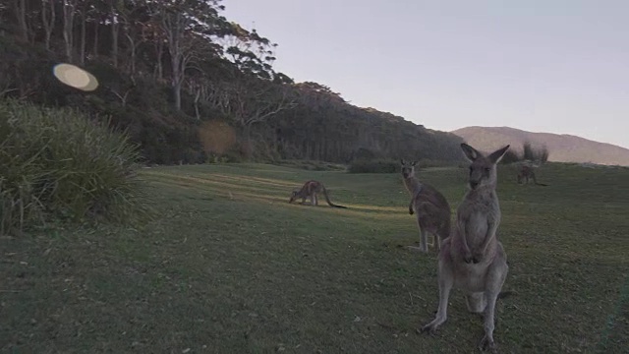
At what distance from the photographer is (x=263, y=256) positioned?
6.03 metres

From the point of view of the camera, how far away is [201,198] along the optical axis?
10.8 m

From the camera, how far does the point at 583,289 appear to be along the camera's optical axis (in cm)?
574

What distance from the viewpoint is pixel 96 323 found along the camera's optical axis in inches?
139

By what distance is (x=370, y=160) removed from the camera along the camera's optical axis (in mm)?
35938

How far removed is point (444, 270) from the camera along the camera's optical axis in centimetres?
432

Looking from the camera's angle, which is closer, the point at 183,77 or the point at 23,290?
the point at 23,290

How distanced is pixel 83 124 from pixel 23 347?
4677 mm

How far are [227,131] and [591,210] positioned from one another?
35.0 m

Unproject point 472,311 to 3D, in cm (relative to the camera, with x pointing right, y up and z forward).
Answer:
(157, -133, 477)

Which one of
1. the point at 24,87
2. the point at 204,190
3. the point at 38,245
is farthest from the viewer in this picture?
the point at 24,87

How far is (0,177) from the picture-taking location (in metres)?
5.13

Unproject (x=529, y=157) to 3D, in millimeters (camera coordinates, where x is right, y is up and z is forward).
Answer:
(12452, 1111, 27875)

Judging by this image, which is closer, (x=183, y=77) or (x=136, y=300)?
(x=136, y=300)

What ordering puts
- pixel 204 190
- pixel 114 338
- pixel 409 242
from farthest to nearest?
1. pixel 204 190
2. pixel 409 242
3. pixel 114 338

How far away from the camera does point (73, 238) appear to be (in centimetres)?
516

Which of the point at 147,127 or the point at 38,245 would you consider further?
the point at 147,127

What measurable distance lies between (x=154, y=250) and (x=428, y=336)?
3.12 metres

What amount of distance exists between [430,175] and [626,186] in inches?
374

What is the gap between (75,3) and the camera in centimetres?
3712

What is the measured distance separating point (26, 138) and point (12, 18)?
4082 cm

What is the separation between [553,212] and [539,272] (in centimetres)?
758

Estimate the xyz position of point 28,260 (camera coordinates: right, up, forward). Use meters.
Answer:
(-2.59, -0.75, 4.35)
